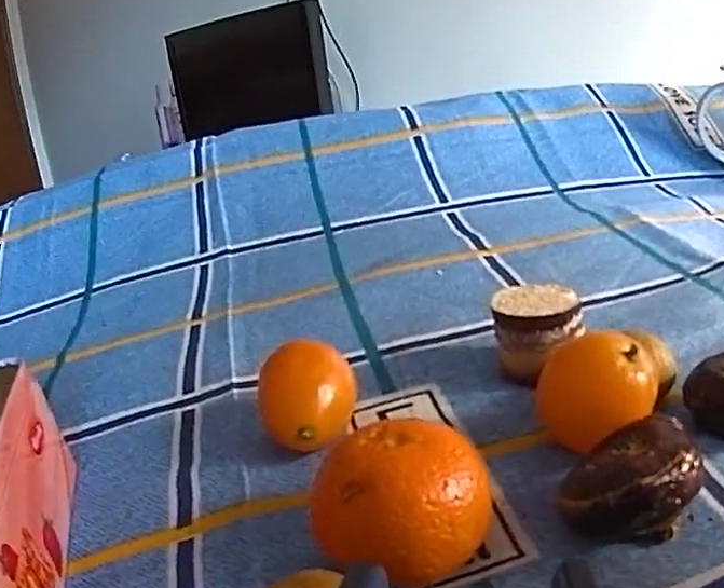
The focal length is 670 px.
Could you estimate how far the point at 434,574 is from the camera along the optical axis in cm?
14.8

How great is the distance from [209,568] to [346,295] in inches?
6.90

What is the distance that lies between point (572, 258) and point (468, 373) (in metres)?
0.119

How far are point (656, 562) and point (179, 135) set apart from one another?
239.7 centimetres

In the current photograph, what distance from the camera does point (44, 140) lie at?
395.7cm

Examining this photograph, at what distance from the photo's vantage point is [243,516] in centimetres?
19.0

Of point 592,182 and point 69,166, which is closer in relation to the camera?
point 592,182

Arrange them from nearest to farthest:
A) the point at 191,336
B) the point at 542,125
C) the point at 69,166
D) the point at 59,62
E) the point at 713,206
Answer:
the point at 191,336
the point at 713,206
the point at 542,125
the point at 59,62
the point at 69,166

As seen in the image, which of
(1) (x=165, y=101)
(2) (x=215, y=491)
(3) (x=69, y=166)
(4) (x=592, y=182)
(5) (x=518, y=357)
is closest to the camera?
(2) (x=215, y=491)

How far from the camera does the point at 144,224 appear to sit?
16.77 inches

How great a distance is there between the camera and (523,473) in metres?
0.190

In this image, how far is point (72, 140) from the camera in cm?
358.2

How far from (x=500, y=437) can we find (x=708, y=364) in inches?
2.90

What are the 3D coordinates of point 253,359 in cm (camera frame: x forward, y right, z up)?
(28.1, -4.7, -2.7)

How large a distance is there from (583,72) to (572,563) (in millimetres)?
1356

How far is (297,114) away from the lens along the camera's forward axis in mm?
1721

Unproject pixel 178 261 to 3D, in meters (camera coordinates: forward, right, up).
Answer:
(0.401, -0.114, 0.023)

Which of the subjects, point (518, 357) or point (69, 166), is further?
point (69, 166)

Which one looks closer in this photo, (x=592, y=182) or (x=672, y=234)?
(x=672, y=234)

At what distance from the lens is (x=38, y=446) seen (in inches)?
7.87

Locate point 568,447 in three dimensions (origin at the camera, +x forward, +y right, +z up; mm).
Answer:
(190, 63, -46)

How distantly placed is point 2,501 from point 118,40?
3025 mm

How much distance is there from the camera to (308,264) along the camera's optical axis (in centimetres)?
37.4
